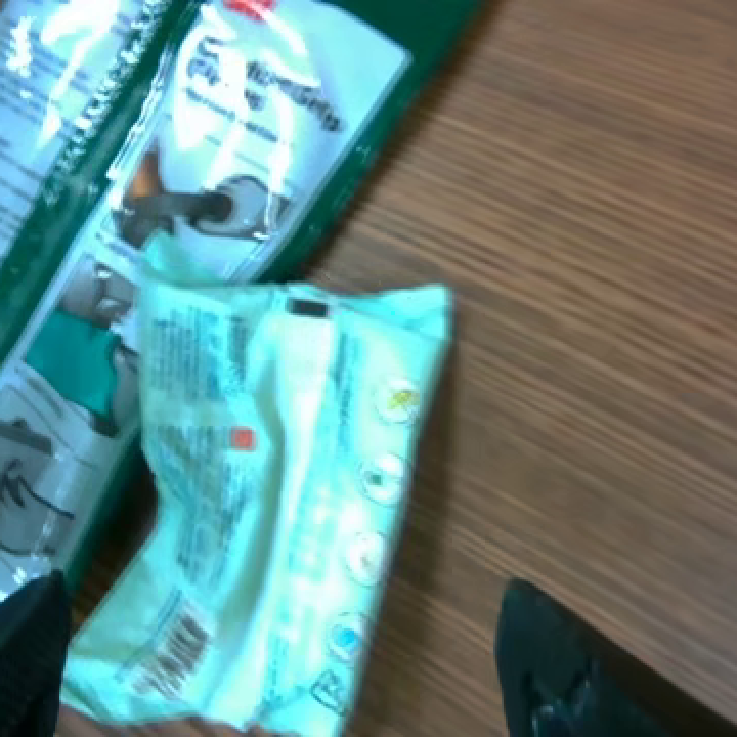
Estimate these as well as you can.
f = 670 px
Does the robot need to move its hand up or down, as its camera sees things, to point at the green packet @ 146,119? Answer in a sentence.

The gripper, to aim squarely at the green packet @ 146,119, must move in the image up.

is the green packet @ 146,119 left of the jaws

yes

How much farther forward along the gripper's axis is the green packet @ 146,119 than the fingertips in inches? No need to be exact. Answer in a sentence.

Along the gripper's pointing direction, the green packet @ 146,119 lies ahead of the fingertips by 5 in.

